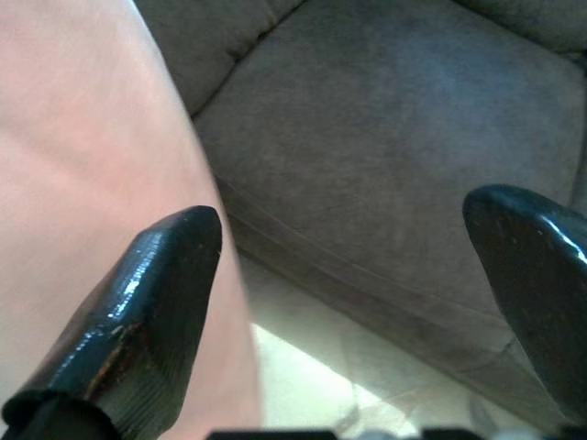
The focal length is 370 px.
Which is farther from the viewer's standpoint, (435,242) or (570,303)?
(435,242)

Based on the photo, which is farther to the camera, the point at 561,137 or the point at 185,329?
the point at 561,137

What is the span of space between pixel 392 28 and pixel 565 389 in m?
0.568

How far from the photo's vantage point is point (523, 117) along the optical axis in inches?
19.88

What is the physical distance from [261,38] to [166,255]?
19.50 inches

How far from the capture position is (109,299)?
61 mm

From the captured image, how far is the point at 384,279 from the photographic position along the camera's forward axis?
45.0cm

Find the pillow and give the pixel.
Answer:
[83, 184]

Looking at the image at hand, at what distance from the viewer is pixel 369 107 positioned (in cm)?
46.2

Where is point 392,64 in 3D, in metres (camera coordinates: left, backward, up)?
(-0.135, -0.499, 0.203)

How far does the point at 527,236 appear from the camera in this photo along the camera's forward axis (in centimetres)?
7.5

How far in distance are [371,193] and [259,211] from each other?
0.139m

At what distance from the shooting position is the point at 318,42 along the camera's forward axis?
0.505 metres

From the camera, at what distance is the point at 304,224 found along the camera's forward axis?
449mm

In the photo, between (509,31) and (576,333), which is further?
(509,31)

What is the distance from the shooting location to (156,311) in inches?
2.43

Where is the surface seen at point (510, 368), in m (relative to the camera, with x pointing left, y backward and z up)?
(-0.273, -0.456, -0.193)

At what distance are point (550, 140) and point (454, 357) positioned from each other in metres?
0.327
